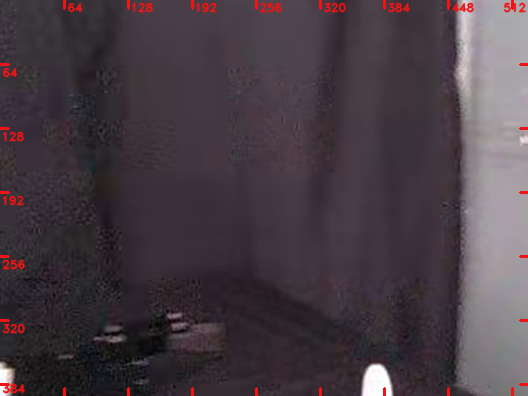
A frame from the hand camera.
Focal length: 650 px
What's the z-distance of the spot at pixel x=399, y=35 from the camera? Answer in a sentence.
Relative to the camera, the spot at pixel x=399, y=35 sits at a depth of 864 millimeters.
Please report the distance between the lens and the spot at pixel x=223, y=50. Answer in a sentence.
The distance between the lens and the spot at pixel x=223, y=50 is 842 millimeters.
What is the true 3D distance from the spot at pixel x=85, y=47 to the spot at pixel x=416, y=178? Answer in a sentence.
The Euclidean distance from the spot at pixel x=85, y=47 to the spot at pixel x=416, y=178 measures 455 millimeters.
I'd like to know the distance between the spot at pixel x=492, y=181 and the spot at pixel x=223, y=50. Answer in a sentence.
The spot at pixel x=223, y=50 lies at a distance from the spot at pixel x=492, y=181 of about 399 millimeters.
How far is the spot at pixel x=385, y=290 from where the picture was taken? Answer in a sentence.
The camera sees the spot at pixel x=385, y=290 at a depth of 956 millimeters.
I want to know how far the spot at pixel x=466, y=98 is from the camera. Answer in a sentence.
Relative to the camera, the spot at pixel x=466, y=98 sits at a depth of 885 millimeters.
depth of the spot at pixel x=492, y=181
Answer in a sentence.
The camera sees the spot at pixel x=492, y=181 at a depth of 876 millimeters.
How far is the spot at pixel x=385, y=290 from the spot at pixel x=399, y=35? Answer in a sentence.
distance from the spot at pixel x=385, y=290 to the spot at pixel x=399, y=35 is roughly 364 millimeters
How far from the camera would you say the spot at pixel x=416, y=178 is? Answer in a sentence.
Seen from the camera, the spot at pixel x=416, y=178 lies at a depth of 903 millimeters.
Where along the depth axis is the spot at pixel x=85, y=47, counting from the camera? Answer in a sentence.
Relative to the camera, the spot at pixel x=85, y=47 sits at a depth of 786 millimeters.
